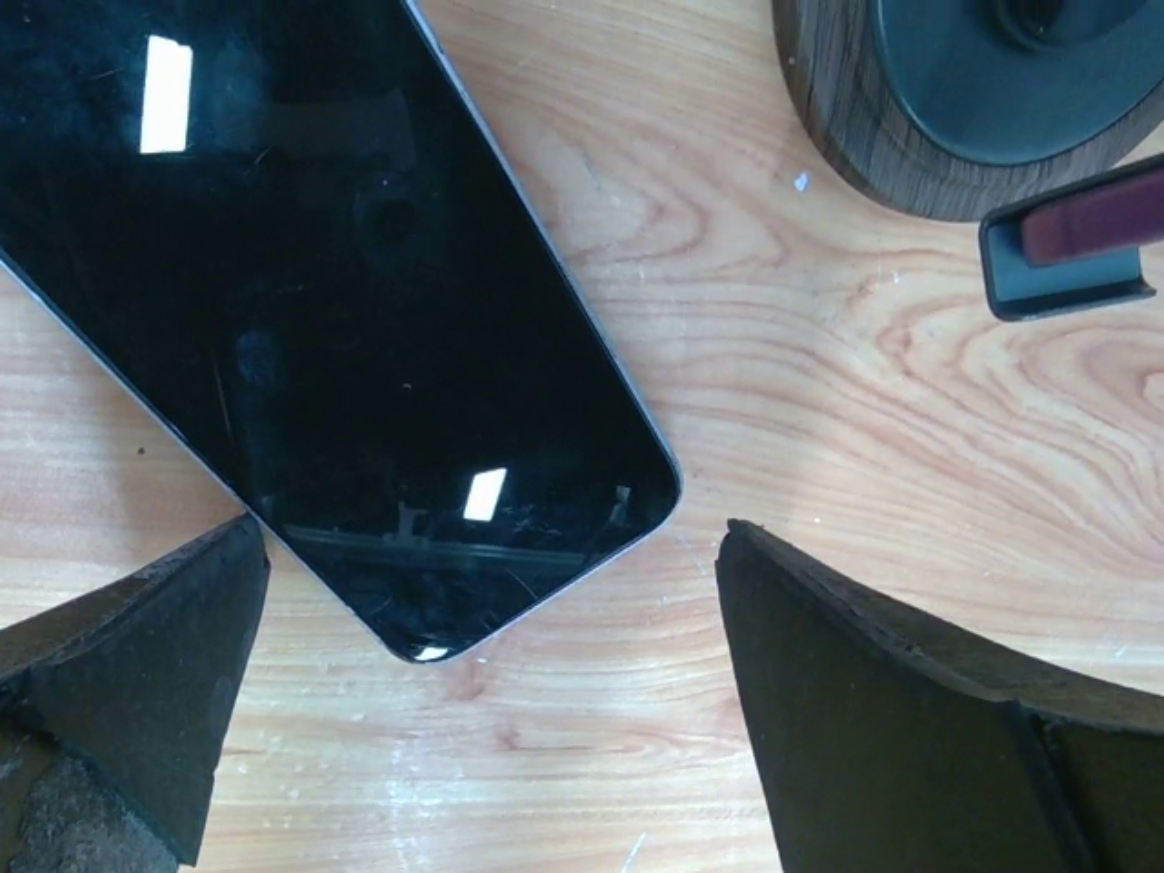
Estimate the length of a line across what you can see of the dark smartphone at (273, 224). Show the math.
Real span ≈ 7.4 cm
Edges: (119, 379), (442, 56)
Apparent span = √((442 − 119)² + (379 − 56)²) = 457 px
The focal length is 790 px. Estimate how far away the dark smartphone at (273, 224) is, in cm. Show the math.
Distance from the camera = focal length × real span ÷ apparent span = 790 × 7.4 ÷ 457 = 12.8 cm
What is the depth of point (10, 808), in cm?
7.0
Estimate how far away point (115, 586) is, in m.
0.107
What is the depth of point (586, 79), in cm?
13.0
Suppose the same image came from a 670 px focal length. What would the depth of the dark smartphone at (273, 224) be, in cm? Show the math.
Distance from the camera = focal length × real span ÷ apparent span = 670 × 7.4 ÷ 457 = 10.8 cm
